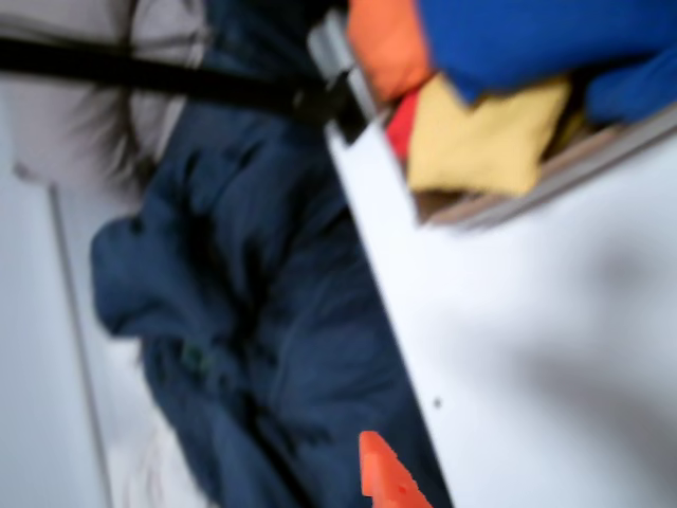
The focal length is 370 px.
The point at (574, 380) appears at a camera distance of 23.6 cm.
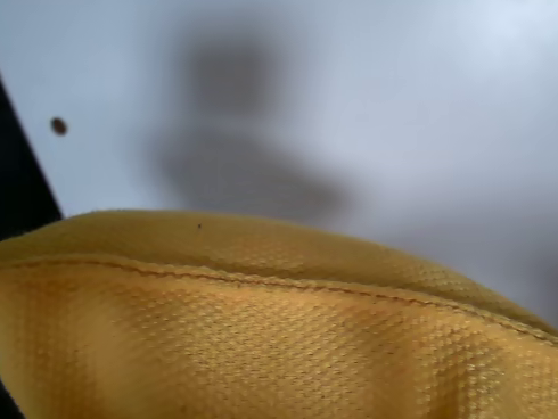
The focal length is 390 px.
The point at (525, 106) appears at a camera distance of 15.7 cm.
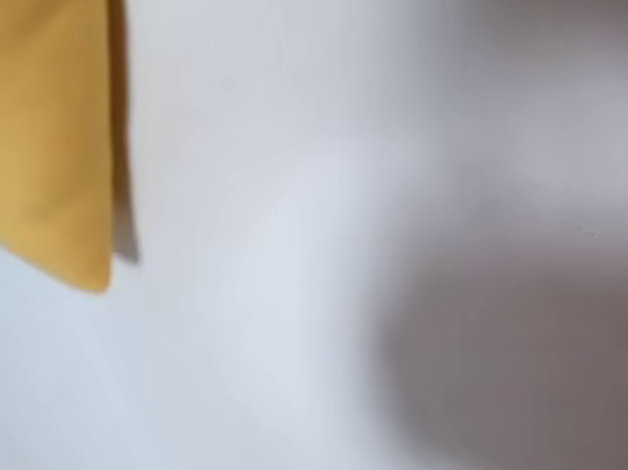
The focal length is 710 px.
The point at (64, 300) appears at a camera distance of 19.3 cm.
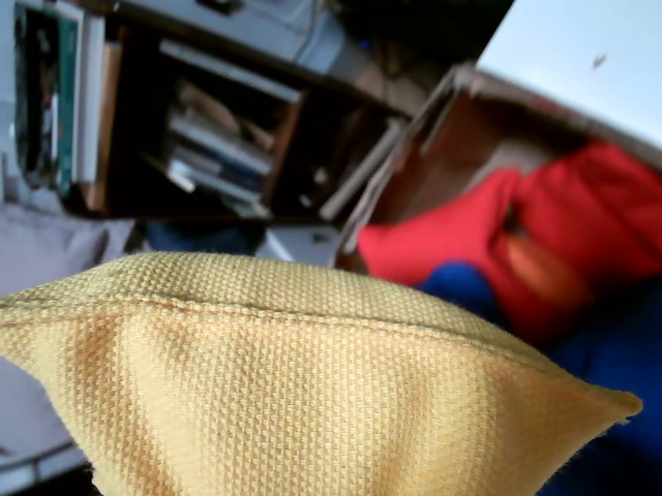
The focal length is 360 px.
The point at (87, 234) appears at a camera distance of 73.6 cm.
